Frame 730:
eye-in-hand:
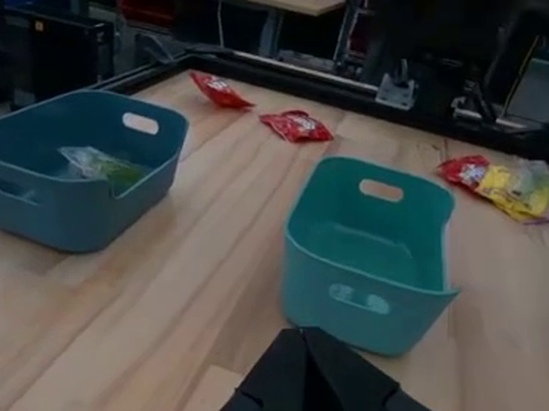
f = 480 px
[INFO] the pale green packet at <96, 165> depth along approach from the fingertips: 26 centimetres
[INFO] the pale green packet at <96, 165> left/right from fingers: 13 centimetres left
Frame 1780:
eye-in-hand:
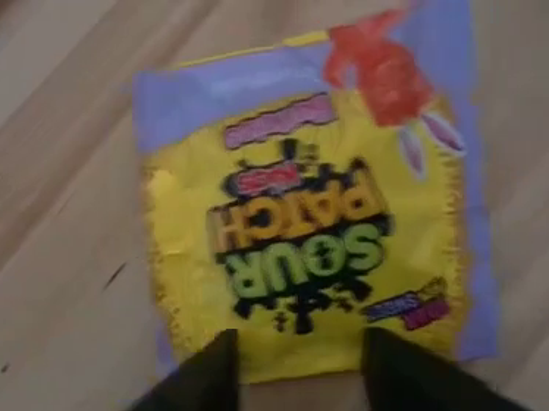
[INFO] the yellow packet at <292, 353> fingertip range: 1 centimetre
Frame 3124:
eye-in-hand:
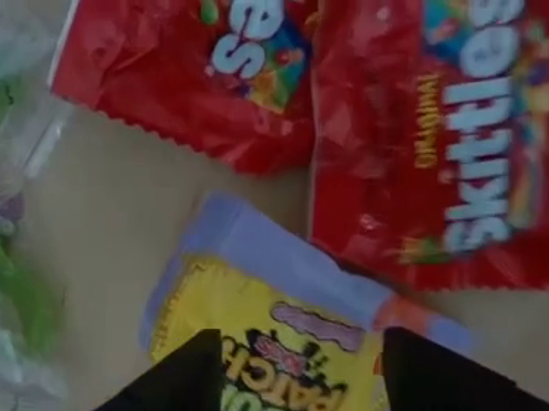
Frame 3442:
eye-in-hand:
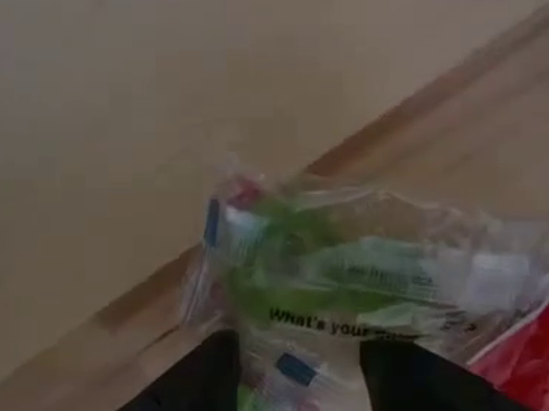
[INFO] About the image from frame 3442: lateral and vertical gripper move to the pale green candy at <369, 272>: 1 centimetre right, 2 centimetres up
